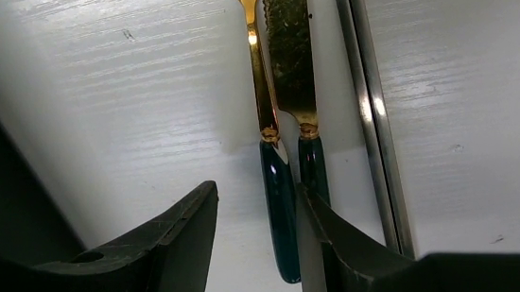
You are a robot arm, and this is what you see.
fingertip-to-spoon at (278, 202) distance: 1.7 centimetres
end effector lateral offset to the knife at (292, 42): 1.4 centimetres to the right
fingers to the knife at (292, 42) forward along the gripper's axis: 3.3 centimetres
